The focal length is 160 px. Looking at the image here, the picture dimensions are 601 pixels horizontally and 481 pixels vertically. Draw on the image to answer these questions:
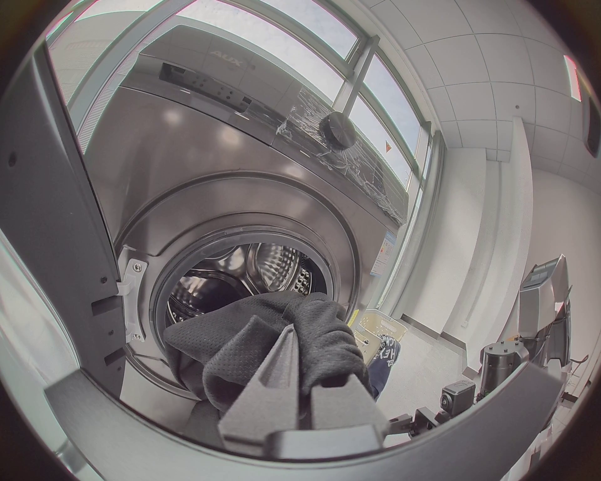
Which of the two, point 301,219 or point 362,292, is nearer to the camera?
point 301,219

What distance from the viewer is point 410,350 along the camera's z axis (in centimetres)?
118.3

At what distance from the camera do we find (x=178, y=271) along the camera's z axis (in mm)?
169

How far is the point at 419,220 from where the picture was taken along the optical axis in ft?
6.072

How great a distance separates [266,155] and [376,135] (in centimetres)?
168.3

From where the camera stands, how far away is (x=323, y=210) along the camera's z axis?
0.256m

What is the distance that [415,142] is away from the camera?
5.544 ft

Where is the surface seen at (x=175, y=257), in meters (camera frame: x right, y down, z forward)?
(-0.150, 0.021, 0.167)

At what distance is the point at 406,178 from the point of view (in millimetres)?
1800

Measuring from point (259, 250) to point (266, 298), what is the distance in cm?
43.4

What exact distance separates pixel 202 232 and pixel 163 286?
87mm

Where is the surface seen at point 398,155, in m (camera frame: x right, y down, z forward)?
(1.157, -0.994, 1.596)

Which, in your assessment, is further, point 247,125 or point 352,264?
point 352,264

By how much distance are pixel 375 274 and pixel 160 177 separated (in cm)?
44.2

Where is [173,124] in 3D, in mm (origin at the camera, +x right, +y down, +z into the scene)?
(-138, -126, 125)

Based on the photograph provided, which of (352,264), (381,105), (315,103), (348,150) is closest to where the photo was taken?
(315,103)

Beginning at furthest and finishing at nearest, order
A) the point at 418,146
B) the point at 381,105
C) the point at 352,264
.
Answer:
1. the point at 418,146
2. the point at 381,105
3. the point at 352,264

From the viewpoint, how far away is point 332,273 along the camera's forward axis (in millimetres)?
304

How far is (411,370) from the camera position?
85.8 cm

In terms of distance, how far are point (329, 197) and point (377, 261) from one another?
218 mm

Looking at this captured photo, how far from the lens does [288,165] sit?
204 mm

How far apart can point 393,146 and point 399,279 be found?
162.0 centimetres
